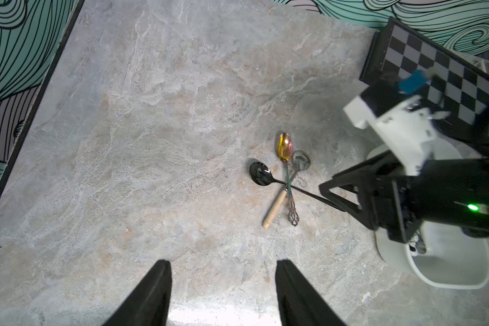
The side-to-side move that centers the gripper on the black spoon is seventy-two millimetres to the right.
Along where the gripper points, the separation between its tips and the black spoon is two hundred thirty millimetres.
